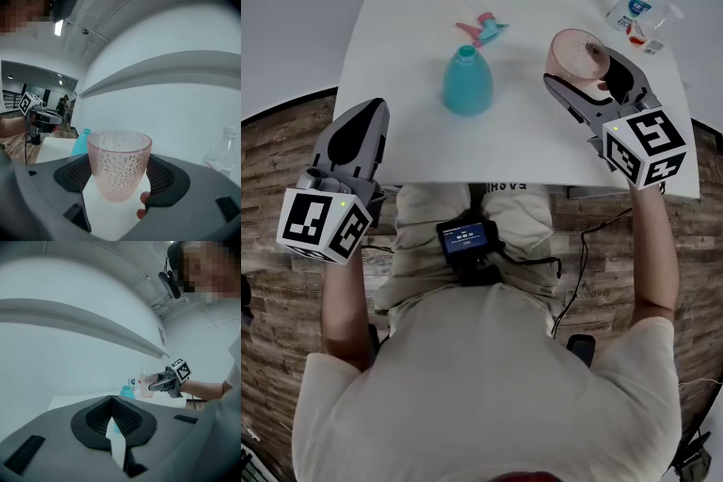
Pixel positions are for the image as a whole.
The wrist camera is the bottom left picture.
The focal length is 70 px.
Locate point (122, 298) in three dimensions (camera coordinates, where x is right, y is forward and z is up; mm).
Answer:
(65, 925, 1013)

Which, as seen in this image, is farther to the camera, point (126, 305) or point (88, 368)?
point (126, 305)

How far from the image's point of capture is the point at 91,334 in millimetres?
676

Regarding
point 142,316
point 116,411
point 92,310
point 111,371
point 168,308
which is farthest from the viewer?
point 168,308

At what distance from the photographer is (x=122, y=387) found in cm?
83.0

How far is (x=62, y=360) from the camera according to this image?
0.46 meters

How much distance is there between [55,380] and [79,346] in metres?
0.36

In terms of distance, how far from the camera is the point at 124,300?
941mm

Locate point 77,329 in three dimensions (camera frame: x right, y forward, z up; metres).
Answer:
(-0.410, 0.587, 0.317)

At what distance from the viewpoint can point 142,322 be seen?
1.13 metres

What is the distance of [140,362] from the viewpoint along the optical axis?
116.9 cm

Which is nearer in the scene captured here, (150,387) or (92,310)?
(150,387)

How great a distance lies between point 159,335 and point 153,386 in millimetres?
1794

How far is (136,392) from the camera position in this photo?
0.65 metres

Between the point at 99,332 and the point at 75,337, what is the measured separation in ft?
0.90

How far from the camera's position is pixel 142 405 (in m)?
0.07

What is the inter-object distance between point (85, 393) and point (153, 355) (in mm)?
1511
